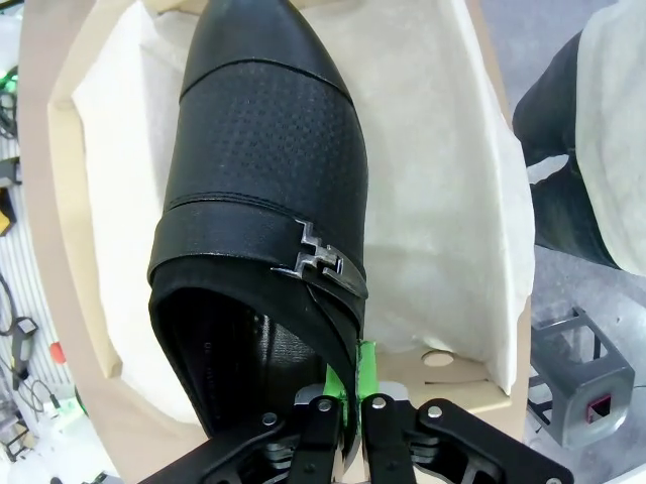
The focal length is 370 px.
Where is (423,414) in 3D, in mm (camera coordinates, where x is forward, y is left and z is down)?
(93, -29, 46)

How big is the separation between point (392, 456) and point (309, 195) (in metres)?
0.09

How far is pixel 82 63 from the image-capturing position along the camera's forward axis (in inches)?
10.29

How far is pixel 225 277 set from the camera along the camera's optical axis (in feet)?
0.34

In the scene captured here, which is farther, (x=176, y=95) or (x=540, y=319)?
(x=540, y=319)

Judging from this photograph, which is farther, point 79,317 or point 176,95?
point 79,317

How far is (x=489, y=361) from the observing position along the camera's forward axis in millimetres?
242

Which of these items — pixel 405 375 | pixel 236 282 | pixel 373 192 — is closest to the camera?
pixel 236 282

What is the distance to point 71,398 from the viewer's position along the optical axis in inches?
22.57

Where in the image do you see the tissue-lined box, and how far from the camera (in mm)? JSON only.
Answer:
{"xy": [40, 202], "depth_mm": 386}

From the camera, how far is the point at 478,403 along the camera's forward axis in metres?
0.21

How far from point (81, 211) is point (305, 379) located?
0.35 m

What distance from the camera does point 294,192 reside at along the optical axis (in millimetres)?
125

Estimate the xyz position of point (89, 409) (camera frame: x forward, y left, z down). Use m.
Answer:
(0.437, 0.352, 0.242)

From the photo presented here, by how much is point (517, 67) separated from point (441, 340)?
46.39 inches

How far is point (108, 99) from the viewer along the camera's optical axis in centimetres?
24.6

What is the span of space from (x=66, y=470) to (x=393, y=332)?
630mm

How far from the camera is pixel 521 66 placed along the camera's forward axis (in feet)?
3.38
